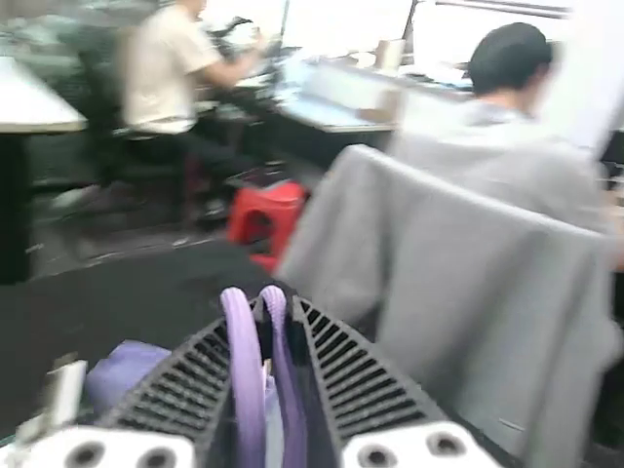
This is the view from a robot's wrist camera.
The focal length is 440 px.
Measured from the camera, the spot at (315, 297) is 32 inches away.
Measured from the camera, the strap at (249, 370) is 4 inches away.
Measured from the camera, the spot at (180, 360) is 4 inches away.
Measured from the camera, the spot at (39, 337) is 23 inches away.
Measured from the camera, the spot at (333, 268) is 31 inches away.
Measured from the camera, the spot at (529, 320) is 24 inches away.
